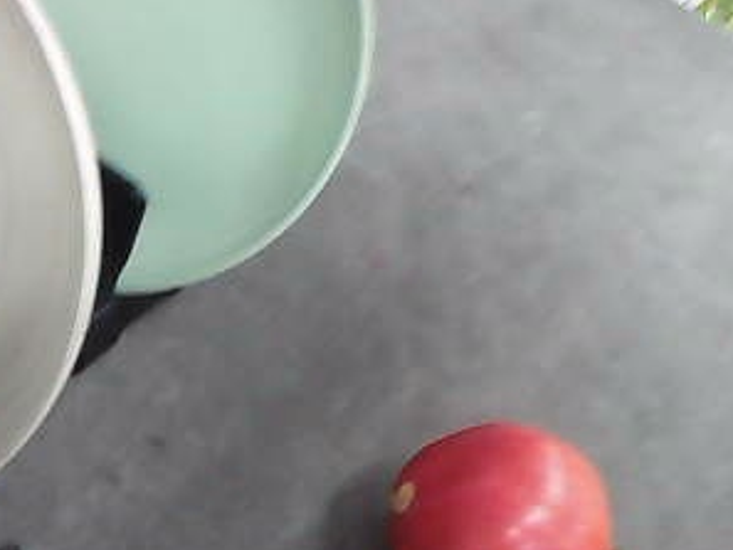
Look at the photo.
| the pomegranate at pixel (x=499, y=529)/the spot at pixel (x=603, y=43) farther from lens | spot at pixel (x=603, y=43) |
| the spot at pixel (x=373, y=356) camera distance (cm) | 51 |
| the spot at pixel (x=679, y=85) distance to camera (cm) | 79 |
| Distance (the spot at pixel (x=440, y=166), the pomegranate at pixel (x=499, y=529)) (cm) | 29 |
